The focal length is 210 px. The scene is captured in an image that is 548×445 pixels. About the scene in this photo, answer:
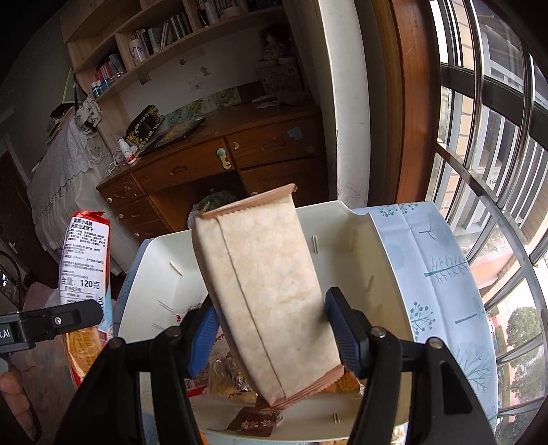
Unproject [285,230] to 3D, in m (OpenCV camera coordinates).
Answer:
(0.005, -0.003, 0.107)

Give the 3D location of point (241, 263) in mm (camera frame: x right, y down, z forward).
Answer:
(-16, 13, 97)

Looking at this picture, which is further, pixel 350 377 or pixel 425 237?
pixel 425 237

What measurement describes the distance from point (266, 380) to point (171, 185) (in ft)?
3.031

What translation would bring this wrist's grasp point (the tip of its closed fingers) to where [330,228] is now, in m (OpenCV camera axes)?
(0.073, -0.046, 0.144)

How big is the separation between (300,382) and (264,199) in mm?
103

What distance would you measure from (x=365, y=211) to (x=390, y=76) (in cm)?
31.7

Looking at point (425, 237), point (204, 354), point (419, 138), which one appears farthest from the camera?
point (419, 138)

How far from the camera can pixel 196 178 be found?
812mm

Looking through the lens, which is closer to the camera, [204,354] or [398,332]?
[204,354]

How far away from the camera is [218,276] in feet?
0.305

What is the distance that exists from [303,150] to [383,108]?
0.348m

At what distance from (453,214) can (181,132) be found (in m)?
0.948

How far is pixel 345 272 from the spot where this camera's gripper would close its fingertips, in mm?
173

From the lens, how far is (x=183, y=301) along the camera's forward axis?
0.303m

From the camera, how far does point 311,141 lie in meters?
0.674

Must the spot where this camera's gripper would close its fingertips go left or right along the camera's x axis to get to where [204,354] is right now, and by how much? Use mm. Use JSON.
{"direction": "left", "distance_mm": 32}

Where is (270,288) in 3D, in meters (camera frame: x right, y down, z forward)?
(-0.002, 0.026, 0.100)

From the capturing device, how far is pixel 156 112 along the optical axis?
0.973 meters

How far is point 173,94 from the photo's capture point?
0.945 m

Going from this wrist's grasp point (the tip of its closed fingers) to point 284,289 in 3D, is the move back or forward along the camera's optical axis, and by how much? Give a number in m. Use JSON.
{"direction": "back", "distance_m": 0.027}

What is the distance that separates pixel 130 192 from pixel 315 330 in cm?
109.9

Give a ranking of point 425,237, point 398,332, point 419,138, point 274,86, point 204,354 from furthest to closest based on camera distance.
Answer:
point 274,86 > point 419,138 > point 425,237 > point 398,332 > point 204,354

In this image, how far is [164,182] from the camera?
821mm

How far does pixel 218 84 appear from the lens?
93.1 centimetres

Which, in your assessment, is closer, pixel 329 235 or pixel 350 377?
pixel 350 377

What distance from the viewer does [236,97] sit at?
0.992m
